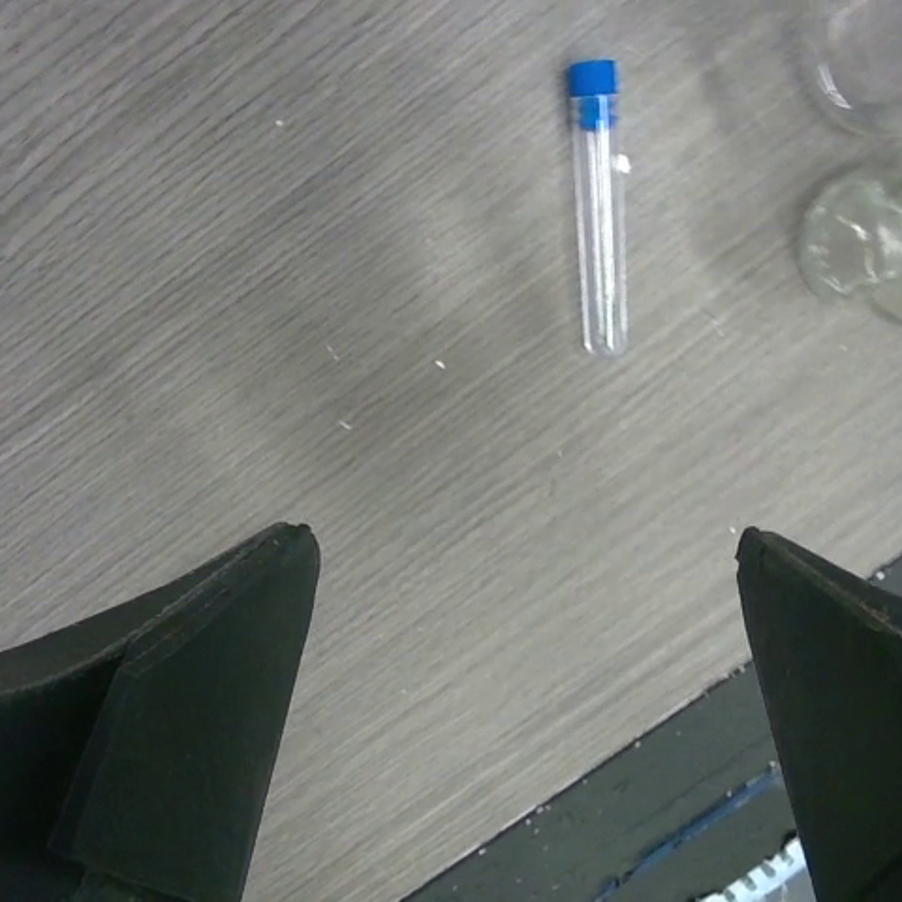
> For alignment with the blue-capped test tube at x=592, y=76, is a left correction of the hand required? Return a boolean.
False
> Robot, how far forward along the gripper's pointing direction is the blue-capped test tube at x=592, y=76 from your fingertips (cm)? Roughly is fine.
12
